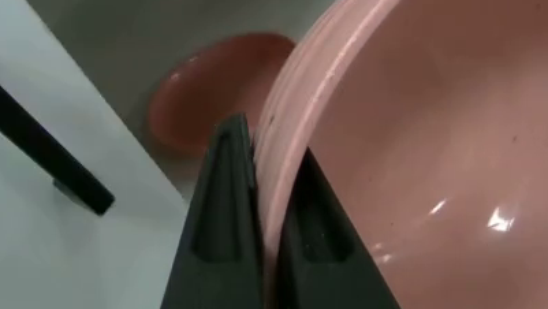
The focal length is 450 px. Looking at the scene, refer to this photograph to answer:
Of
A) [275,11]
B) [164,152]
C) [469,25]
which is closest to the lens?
[469,25]

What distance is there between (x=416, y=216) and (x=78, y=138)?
0.138 m

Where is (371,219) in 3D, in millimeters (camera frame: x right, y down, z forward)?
(35, 24, 168)

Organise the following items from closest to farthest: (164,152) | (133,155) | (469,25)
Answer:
(469,25), (133,155), (164,152)

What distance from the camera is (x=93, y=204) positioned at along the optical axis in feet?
0.591

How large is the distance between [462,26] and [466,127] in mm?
40

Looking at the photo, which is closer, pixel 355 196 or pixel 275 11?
pixel 355 196

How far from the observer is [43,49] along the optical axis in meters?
0.158

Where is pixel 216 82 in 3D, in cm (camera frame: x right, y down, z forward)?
(-5.8, -7.1, 44.4)

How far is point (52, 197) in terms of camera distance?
6.95 inches

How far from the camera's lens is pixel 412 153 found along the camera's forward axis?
0.168 metres

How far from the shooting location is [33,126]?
14.9 cm

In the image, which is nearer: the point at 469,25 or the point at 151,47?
the point at 469,25

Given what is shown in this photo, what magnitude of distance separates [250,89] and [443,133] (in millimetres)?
287

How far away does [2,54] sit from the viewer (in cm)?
14.7

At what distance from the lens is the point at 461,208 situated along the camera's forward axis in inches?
6.92

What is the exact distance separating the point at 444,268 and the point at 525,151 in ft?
0.169

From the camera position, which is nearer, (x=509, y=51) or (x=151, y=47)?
(x=509, y=51)

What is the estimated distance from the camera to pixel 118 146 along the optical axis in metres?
0.198

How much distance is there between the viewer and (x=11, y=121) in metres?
0.143

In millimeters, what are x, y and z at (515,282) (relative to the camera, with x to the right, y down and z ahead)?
(87, 47, 173)

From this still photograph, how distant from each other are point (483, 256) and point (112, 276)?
0.537ft

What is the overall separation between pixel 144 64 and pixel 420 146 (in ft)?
1.566
